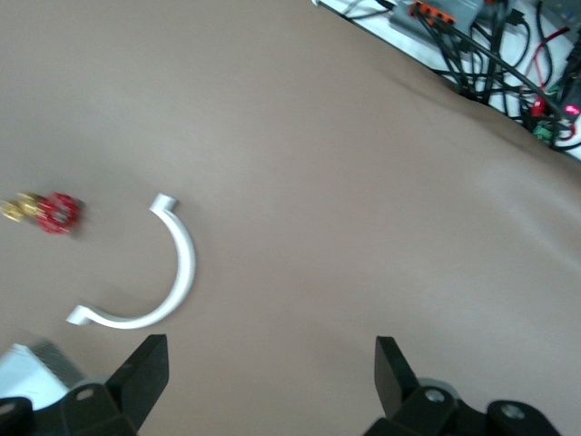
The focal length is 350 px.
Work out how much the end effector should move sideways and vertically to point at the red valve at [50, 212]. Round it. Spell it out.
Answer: twenty-eight centimetres to the left; five centimetres up
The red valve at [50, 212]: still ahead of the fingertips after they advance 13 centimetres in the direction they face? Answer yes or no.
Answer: yes
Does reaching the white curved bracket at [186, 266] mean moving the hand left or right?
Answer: left
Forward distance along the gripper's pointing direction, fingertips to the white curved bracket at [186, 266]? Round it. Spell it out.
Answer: twenty-eight centimetres
